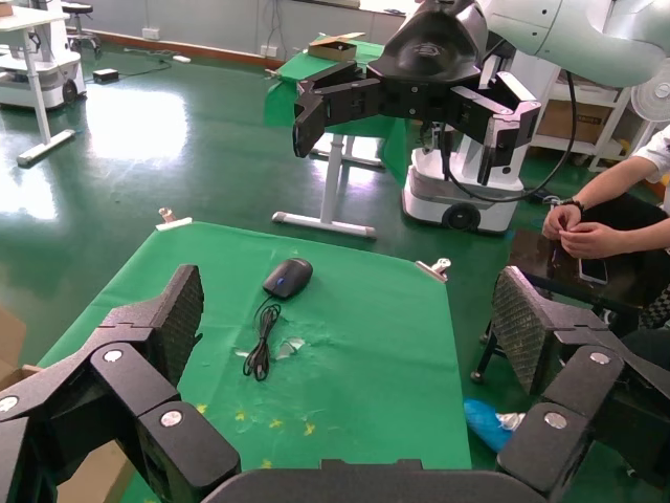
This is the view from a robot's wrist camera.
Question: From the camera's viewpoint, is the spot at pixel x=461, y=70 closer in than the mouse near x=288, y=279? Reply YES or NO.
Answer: YES

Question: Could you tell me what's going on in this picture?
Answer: A robot gripper is poised over a table covered in green cloth with a wired computer mouse on it, while another robot arm and a person are nearby in a room with a shiny green floor.

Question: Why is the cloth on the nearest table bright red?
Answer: It's actually green.

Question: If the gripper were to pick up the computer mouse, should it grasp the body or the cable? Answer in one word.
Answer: Body

